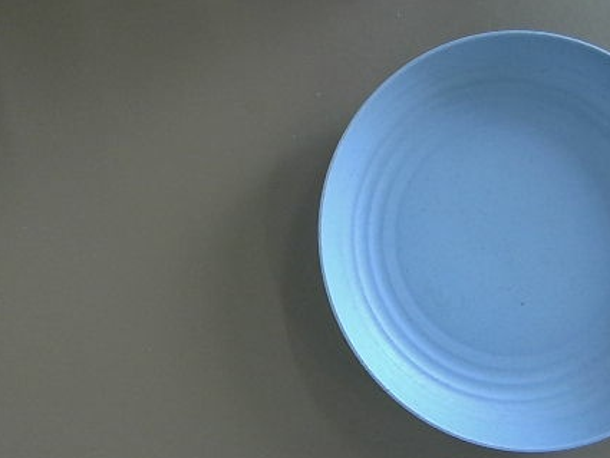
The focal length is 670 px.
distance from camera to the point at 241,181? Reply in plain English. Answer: From where the picture was taken, the point at 241,181 is about 14.9 in away.
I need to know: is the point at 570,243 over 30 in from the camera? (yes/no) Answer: no
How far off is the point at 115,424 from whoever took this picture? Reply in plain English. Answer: The distance from the camera to the point at 115,424 comes out to 14.3 in.
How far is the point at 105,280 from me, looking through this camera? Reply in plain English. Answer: The point at 105,280 is at a depth of 14.5 in.
